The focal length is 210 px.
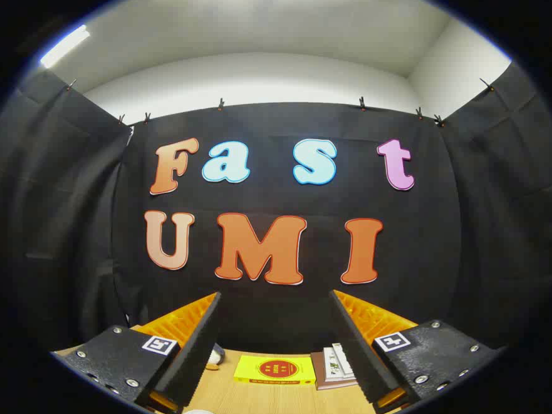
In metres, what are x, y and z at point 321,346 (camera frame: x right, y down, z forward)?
(0.192, 0.672, 0.663)

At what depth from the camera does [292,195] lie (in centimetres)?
83.2

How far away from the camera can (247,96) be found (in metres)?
1.146

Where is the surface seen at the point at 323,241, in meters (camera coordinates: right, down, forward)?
(0.185, 0.153, 0.773)

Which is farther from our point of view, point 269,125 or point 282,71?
point 282,71

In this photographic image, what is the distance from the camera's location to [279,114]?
943mm

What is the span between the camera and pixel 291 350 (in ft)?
2.209

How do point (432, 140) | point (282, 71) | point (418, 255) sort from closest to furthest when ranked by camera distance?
point (418, 255) → point (432, 140) → point (282, 71)

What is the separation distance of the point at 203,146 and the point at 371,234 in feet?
3.015

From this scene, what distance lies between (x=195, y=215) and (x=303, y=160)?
0.553 metres

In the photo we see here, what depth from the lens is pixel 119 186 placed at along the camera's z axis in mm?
1016

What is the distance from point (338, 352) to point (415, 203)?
2.493ft

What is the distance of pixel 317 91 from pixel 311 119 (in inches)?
18.72

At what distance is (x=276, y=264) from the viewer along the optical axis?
77.1cm

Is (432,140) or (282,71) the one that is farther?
(282,71)

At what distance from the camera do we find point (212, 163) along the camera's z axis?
92.9cm

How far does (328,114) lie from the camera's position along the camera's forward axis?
2.987 feet

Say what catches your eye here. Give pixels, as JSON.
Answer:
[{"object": "yellow flat box", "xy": [275, 370]}]
